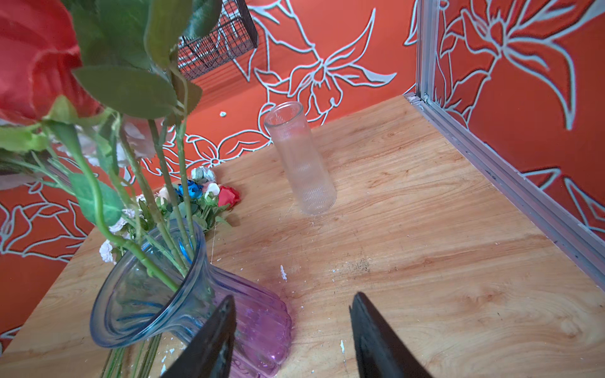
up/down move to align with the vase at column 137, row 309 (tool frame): down: 9.1 cm
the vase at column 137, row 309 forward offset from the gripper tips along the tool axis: 6.0 cm
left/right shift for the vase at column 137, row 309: left: 13.8 cm
